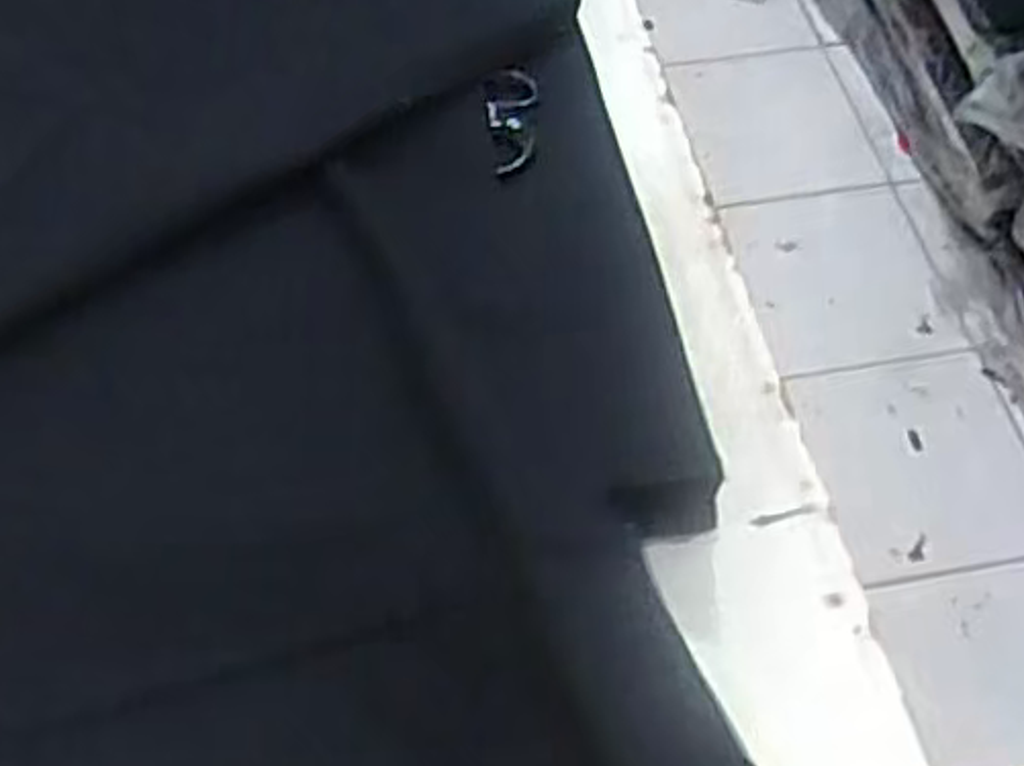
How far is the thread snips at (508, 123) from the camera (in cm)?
71.8
